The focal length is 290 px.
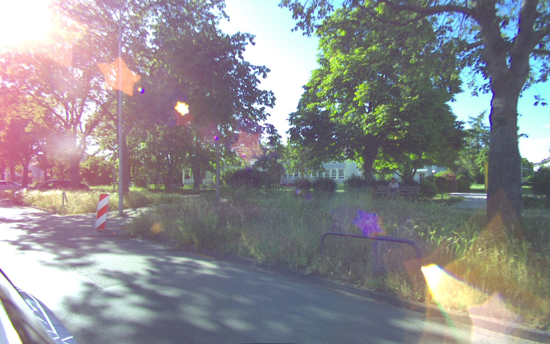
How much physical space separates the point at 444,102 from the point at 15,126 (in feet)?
107

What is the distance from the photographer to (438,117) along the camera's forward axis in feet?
48.5

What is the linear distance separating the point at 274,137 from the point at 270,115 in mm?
942

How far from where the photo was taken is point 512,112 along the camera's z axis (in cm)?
505

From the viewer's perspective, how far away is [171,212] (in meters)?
8.97

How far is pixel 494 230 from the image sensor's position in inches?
198

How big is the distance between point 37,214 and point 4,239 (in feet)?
23.4

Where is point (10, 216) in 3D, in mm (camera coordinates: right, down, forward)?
(-11281, 1930, 12390)

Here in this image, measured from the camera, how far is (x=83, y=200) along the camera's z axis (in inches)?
513

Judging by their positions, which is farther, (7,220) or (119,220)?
(7,220)

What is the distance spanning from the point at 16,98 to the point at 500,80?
26.2 m

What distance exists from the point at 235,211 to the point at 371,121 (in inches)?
338

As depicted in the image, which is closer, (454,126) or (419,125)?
(419,125)

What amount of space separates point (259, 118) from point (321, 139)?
320 inches

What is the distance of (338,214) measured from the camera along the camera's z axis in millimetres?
7320

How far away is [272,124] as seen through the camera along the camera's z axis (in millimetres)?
11142

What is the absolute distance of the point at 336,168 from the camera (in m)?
68.5

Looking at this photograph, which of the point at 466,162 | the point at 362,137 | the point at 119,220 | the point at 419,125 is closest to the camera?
the point at 119,220

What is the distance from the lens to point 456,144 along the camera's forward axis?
16.4m

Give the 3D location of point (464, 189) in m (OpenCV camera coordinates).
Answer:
(17.57, 1.65, 25.89)

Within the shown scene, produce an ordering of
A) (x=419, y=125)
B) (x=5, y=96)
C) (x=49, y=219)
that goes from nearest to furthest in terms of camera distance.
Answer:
(x=49, y=219) → (x=419, y=125) → (x=5, y=96)

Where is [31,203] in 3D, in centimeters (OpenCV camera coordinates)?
(-1407, 188, 1685)

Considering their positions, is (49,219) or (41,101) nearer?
(49,219)
